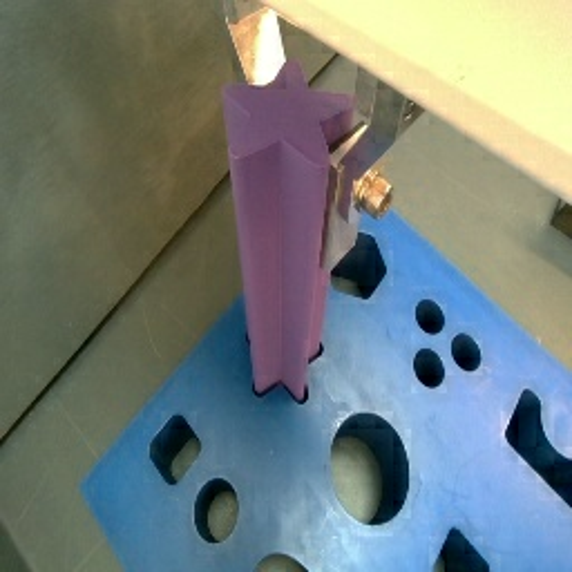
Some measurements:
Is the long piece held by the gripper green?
No
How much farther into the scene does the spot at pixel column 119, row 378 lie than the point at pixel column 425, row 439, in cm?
5.7 centimeters
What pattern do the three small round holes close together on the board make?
They form a small triangle.
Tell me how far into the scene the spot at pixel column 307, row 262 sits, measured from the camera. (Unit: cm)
12.4 centimeters
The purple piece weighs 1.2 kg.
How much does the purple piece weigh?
1.2 kg
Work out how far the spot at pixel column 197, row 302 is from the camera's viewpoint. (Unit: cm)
27.7 centimeters
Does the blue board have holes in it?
Yes, several.
